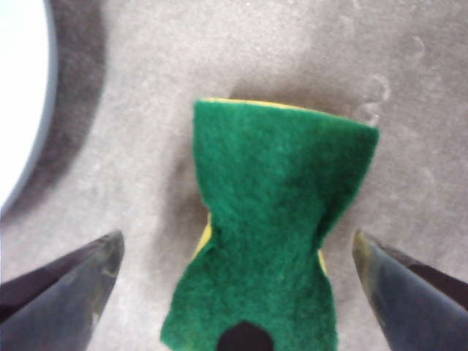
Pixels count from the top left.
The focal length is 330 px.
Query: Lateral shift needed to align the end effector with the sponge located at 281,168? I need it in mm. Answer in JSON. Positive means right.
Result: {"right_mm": 15}
